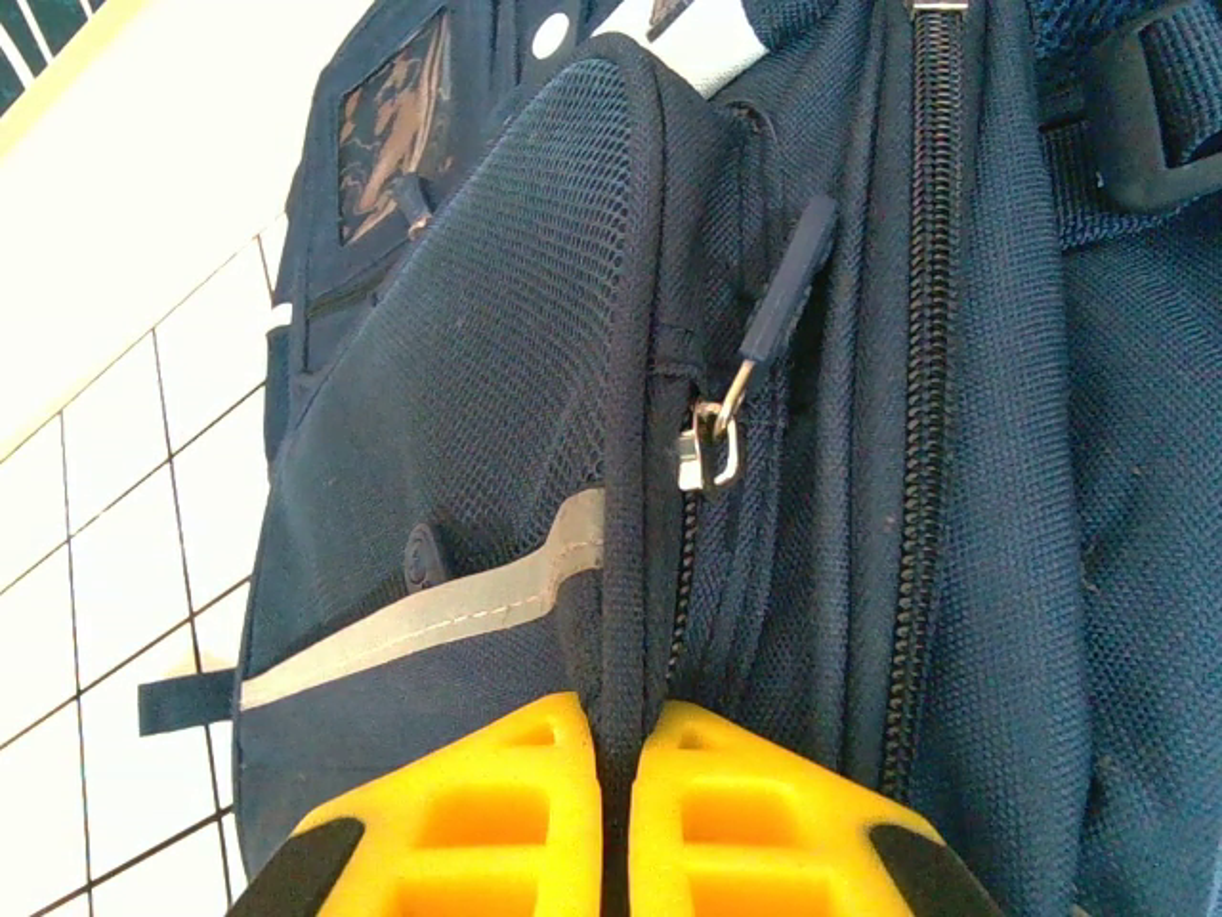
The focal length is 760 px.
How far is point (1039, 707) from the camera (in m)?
0.08
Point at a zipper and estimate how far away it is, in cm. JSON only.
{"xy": [923, 392], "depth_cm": 8.7}
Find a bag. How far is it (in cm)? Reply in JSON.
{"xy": [936, 572], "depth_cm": 8.4}
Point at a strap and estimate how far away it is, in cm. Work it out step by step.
Location: (184, 702)
Opposite edges: (182, 676), (191, 725)
Apparent size = √((191 − 182)² + (725 − 676)²) = 50 px
True size ≈ 2.3 cm
Depth = focal length × true size / apparent size = 760 × 2.3 / 50 = 35.0 cm
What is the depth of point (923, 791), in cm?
8.5
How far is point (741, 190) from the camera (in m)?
0.10
